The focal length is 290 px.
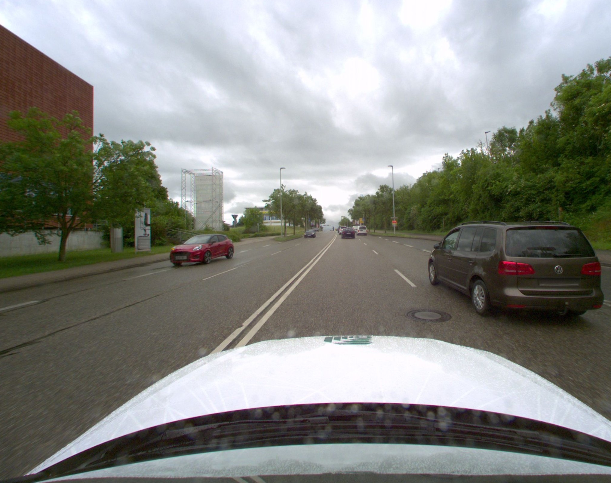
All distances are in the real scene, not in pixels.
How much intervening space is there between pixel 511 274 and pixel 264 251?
1859cm

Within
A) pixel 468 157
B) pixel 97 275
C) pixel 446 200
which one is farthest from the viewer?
pixel 446 200

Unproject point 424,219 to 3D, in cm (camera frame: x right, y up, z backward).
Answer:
(1750, 313, -4024)

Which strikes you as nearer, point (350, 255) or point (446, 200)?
point (350, 255)

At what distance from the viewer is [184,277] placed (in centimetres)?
1104

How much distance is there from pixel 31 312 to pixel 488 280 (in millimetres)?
9386

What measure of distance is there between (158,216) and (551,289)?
36522mm

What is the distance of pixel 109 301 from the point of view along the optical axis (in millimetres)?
7860

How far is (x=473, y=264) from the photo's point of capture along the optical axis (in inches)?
194

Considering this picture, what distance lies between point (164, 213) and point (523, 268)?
124ft

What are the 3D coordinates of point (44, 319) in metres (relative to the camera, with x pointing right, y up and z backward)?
(-4.98, -1.47, -6.53)

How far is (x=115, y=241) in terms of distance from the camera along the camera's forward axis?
2485cm

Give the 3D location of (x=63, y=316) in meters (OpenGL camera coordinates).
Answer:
(-4.69, -1.45, -6.58)

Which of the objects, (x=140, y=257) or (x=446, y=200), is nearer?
(x=140, y=257)

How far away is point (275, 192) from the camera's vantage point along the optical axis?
45726 mm

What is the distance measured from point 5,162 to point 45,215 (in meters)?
4.05

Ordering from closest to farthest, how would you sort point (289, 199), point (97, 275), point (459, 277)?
point (459, 277), point (97, 275), point (289, 199)

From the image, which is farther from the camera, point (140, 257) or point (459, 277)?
point (140, 257)

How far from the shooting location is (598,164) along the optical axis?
48.7 ft

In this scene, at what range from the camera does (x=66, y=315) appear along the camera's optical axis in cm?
676

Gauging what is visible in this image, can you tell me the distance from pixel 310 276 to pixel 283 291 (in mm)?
2246

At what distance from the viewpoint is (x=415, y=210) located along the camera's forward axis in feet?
165

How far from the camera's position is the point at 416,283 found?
7344mm
